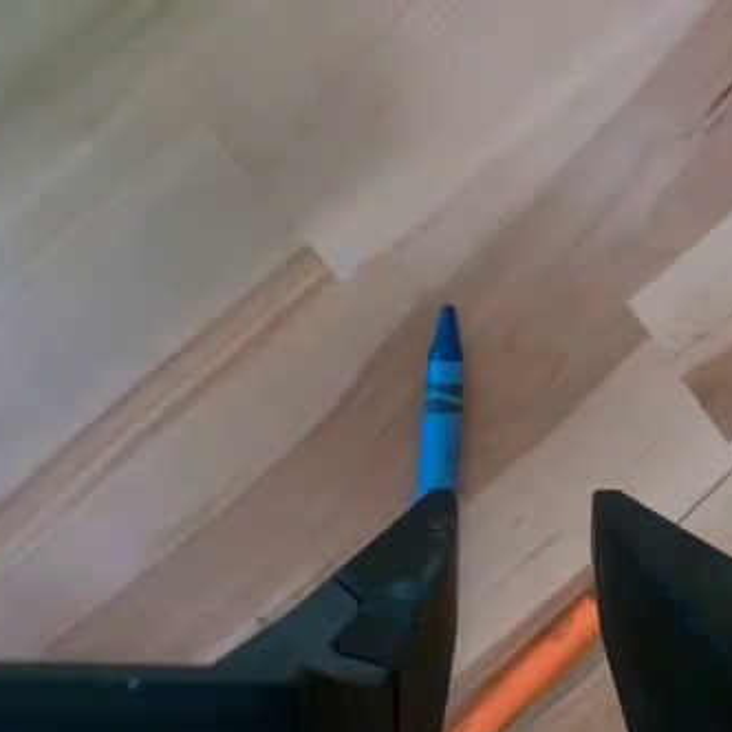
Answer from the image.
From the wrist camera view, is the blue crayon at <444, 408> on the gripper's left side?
Yes
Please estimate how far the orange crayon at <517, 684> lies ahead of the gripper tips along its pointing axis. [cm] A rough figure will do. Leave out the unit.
4
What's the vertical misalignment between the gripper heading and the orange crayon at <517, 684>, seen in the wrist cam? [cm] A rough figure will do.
7 down
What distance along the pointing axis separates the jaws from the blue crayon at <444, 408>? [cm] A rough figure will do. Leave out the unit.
5
